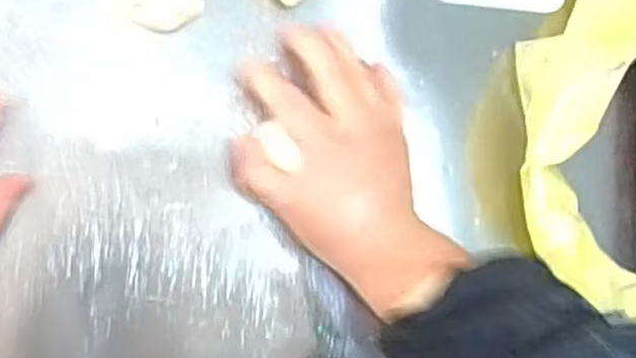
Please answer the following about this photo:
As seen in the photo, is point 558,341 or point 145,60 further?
point 145,60

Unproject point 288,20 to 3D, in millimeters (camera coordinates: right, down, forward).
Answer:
(-20, -99, 488)

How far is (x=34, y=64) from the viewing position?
44.8 centimetres

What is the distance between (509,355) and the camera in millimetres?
355

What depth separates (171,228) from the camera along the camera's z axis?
0.456 meters

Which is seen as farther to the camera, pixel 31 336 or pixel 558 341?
pixel 31 336

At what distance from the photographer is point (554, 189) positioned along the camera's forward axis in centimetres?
49.6

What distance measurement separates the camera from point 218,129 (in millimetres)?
472

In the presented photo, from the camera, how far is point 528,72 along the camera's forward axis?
1.711ft

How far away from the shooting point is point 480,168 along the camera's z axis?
0.556 metres

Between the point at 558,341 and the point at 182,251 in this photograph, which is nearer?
the point at 558,341

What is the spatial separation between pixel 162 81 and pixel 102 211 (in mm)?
90

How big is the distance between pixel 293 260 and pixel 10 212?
0.174m

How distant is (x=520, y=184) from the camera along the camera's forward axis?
20.46 inches

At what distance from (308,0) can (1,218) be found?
0.759 ft

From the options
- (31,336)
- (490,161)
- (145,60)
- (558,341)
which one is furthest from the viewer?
(490,161)

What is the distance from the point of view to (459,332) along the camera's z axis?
37.6 cm

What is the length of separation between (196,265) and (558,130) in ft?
0.764

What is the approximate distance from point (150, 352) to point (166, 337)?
1.3cm

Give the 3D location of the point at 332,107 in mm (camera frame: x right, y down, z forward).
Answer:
(7, -41, 453)

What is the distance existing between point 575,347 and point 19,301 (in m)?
0.295

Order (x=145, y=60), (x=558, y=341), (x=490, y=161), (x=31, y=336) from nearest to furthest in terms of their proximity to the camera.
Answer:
(x=558, y=341) < (x=31, y=336) < (x=145, y=60) < (x=490, y=161)

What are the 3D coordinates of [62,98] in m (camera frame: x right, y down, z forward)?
(-0.155, -0.049, 0.450)
